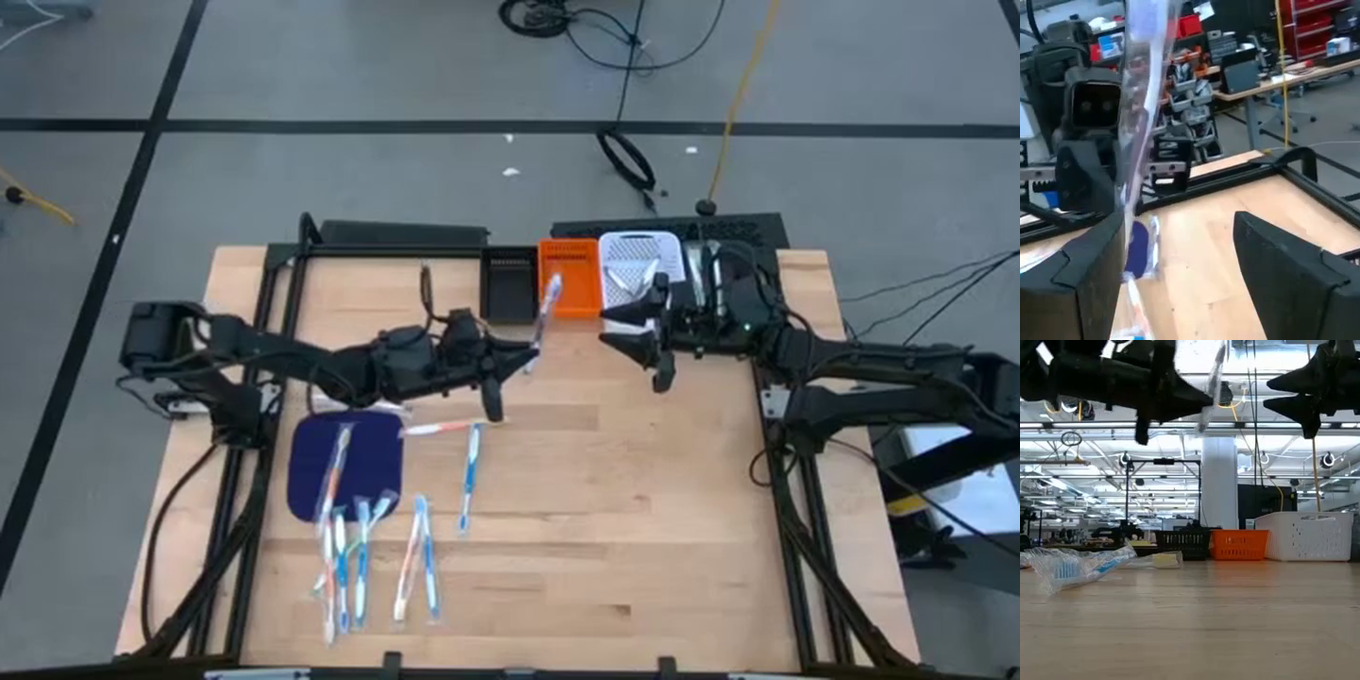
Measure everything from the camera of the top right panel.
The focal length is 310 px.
Q1. Is the brush at (1151,83) within 0.021 m of the gripper's line of approach? Answer yes or no.
A1. no

Q2. I need the approach-axis distance from the fingertips to the brush at (1151,83). In m, please. Roughly is fine.
A2. 0.07 m

